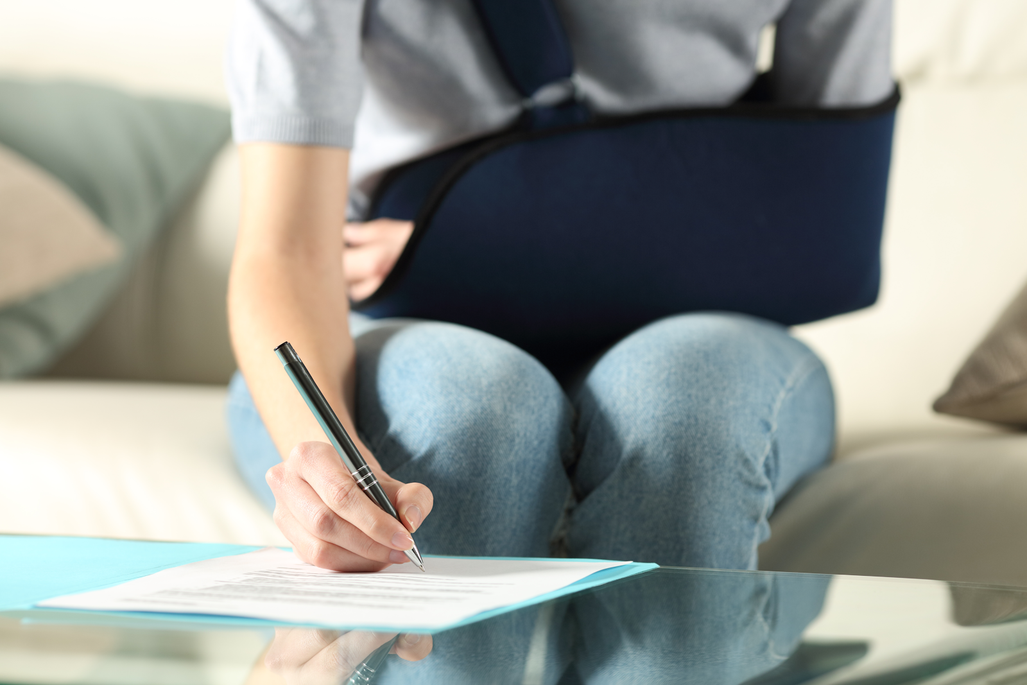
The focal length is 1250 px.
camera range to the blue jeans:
32.5 inches
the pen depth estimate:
27.1 inches
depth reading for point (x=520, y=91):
38.3 inches
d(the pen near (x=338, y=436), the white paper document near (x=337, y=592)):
4.0 inches
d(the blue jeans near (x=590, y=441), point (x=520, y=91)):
11.9 inches
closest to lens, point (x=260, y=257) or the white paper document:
The white paper document
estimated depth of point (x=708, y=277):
37.9 inches
